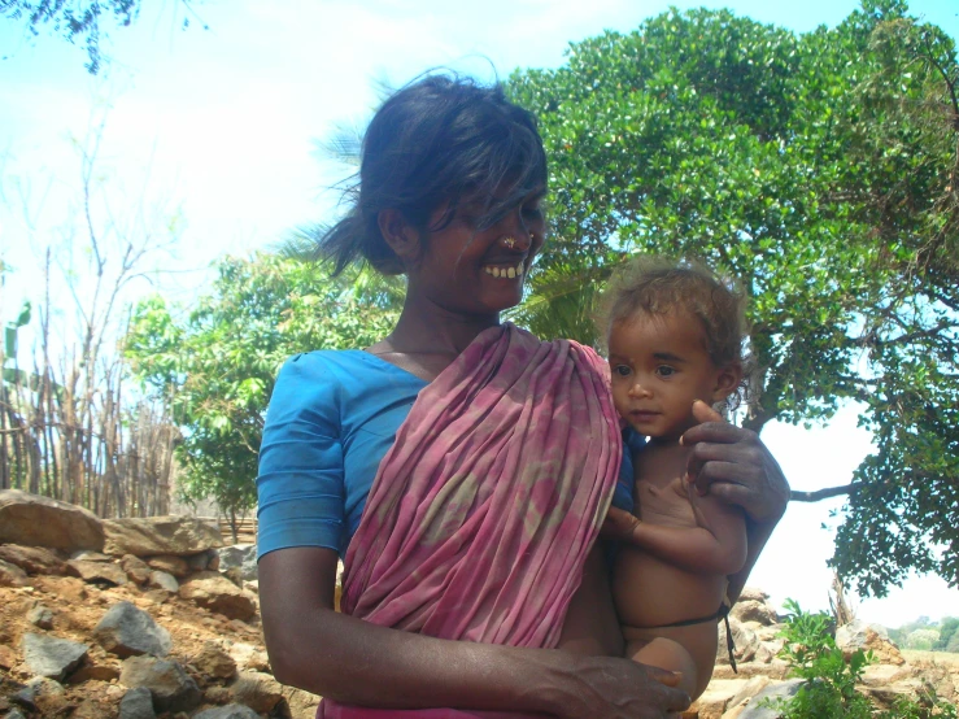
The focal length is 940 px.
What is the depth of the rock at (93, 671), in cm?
449.2
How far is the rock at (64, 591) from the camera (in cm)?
523.8
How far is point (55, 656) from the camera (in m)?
4.332
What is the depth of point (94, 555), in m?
5.758
